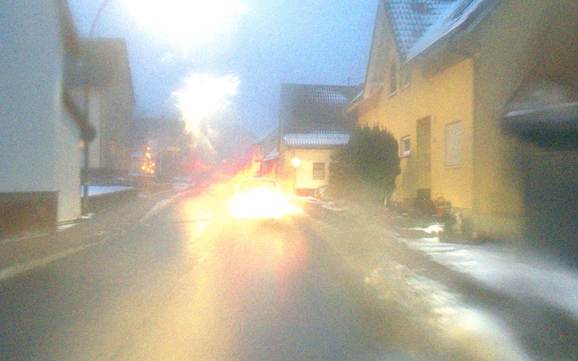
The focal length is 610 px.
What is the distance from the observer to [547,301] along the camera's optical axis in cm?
731

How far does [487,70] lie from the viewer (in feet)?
47.7

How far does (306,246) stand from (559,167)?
2807 cm

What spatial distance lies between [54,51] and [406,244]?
9.11m

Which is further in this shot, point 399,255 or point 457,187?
point 457,187

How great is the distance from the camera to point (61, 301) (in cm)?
740

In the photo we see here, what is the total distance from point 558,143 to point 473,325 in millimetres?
5739

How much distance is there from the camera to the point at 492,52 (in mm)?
14546

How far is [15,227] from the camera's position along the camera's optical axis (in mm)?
12526

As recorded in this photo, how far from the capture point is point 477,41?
14.8 m

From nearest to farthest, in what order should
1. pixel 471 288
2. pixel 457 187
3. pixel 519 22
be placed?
pixel 471 288, pixel 519 22, pixel 457 187

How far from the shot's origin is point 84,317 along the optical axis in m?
6.56

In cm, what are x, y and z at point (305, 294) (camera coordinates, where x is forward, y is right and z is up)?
(799, 22, -142)

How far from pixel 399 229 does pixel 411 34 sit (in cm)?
745

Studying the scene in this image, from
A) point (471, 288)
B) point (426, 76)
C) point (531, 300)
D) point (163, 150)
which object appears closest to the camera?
point (531, 300)

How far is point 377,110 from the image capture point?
83.8ft

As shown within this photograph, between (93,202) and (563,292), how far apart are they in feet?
54.7

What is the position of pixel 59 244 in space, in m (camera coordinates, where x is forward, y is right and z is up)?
(12.33, -4.67, -1.25)

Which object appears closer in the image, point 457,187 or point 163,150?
point 457,187

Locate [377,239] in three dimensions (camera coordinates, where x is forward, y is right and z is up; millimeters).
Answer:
(13928, 2001, -1281)

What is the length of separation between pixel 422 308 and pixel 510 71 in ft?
29.9

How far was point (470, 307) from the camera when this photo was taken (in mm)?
6936

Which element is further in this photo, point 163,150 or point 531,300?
point 163,150
